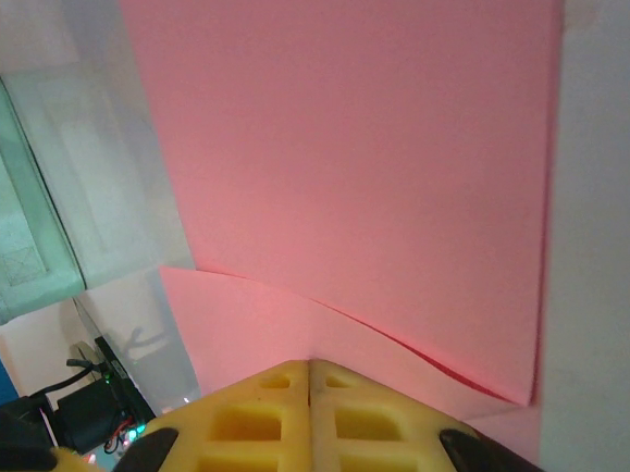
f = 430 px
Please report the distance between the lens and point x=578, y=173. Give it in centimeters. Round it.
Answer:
About 4 centimeters.
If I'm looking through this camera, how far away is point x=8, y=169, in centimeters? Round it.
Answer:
Close to 40 centimeters.
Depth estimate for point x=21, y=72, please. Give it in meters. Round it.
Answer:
The depth is 0.30 meters.
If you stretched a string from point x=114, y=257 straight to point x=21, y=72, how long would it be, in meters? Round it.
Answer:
Approximately 0.16 meters.
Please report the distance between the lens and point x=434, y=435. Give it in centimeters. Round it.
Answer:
It's about 6 centimeters away.
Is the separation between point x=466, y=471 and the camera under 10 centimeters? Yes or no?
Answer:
Yes
